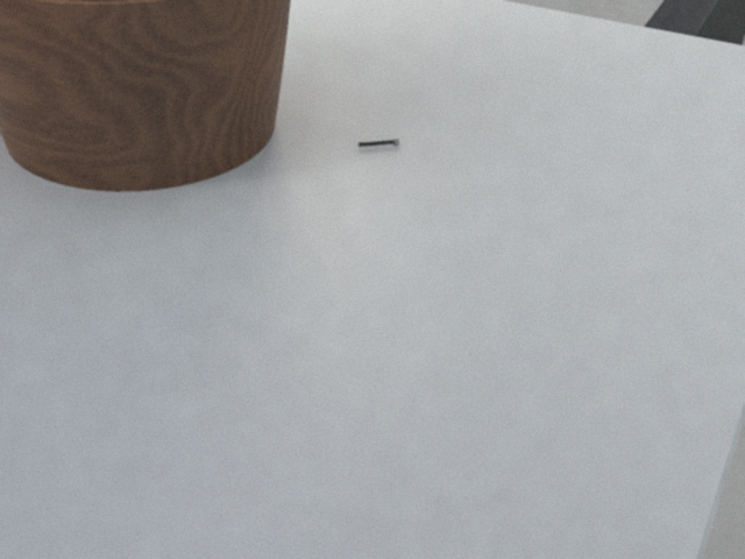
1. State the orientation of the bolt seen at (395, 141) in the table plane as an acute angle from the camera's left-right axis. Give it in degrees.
around 12 deg
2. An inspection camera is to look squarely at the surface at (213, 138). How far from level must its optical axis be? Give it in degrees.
around 9 deg
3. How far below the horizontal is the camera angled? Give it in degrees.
around 35 deg
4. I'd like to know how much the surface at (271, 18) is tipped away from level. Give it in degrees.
around 84 deg
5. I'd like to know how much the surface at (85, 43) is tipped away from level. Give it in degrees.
around 84 deg
